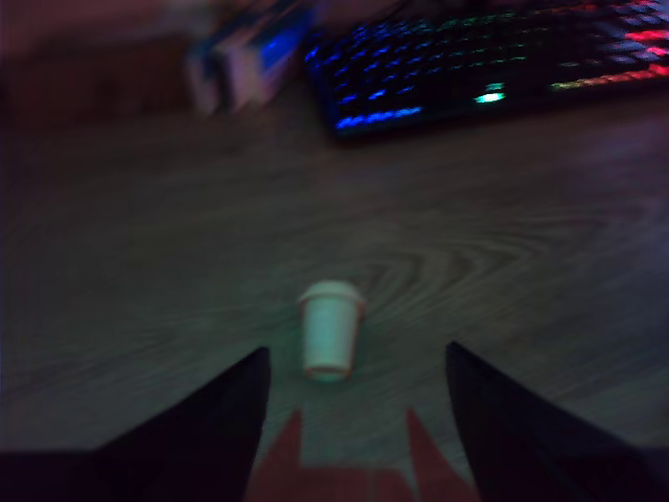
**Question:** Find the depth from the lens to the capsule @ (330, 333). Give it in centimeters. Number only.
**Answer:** 23.6

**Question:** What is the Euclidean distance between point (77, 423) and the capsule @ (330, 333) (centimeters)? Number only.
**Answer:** 13.4

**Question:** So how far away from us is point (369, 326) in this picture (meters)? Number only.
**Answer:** 0.272

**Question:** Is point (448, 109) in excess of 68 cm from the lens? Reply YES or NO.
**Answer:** NO

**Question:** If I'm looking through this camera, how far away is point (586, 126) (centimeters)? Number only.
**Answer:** 40.5

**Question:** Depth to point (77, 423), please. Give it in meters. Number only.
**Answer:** 0.236

